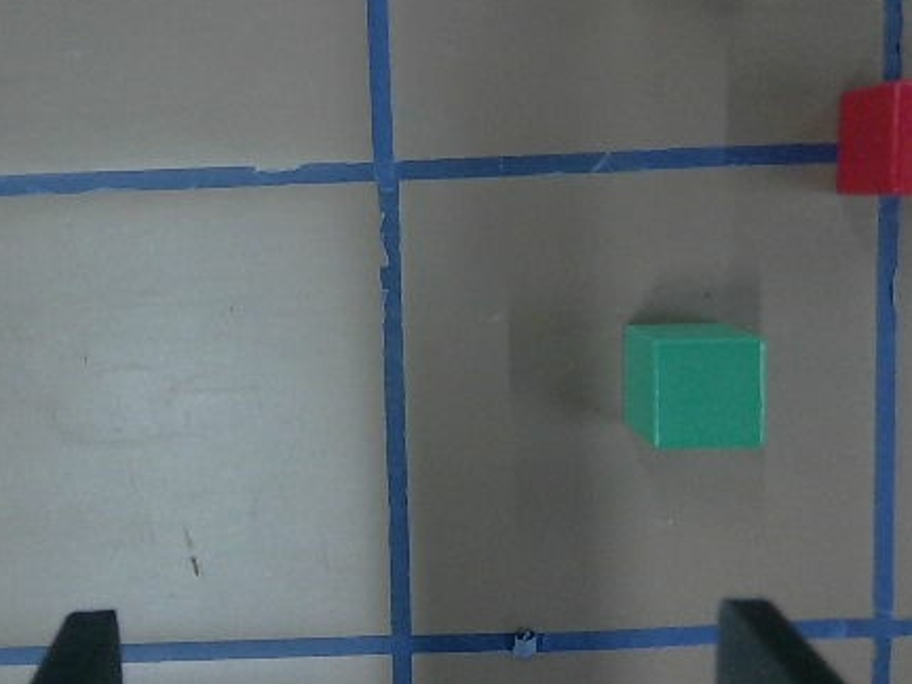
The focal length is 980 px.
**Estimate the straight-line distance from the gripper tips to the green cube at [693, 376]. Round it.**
30 centimetres

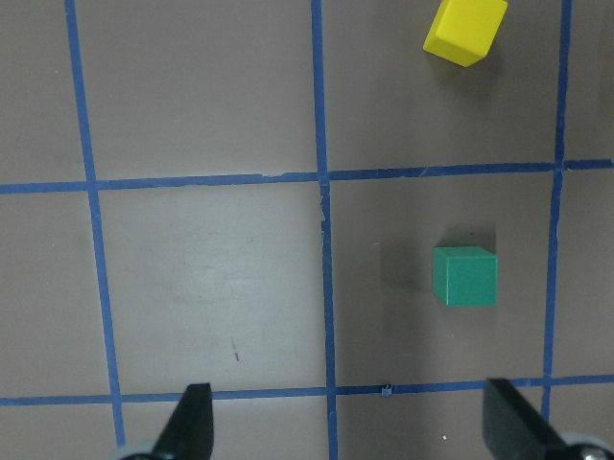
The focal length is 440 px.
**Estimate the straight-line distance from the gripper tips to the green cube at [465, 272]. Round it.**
30 centimetres

